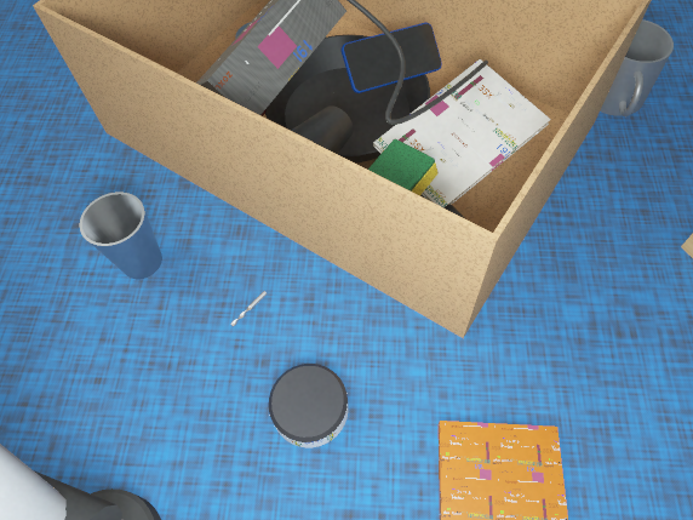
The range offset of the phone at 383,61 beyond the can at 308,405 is 8 inches.
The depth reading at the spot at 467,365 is 27 inches.
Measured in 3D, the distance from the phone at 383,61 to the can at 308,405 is 19 inches.
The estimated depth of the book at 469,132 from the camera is 28 inches.
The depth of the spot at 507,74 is 34 inches.
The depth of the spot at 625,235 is 30 inches.
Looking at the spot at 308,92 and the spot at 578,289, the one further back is the spot at 308,92.
